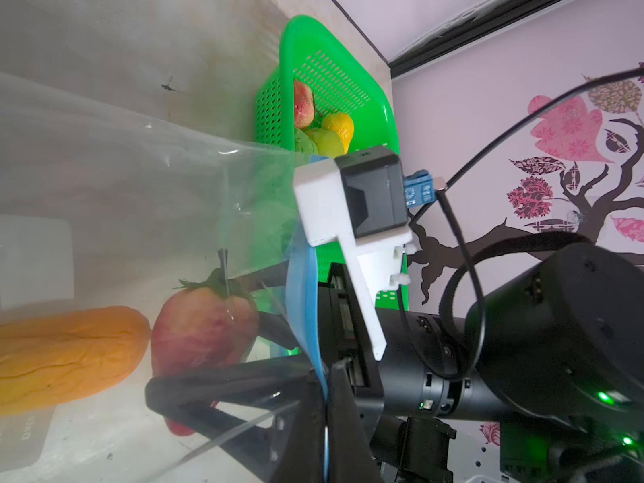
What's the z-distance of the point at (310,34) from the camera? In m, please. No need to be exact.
about 0.28 m
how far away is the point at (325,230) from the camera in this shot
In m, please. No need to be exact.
about 0.11 m
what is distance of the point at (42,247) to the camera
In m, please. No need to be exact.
about 0.18 m
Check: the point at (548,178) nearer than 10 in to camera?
no
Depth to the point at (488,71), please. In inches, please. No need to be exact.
about 24 in
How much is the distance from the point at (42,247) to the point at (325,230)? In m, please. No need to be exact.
about 0.21 m
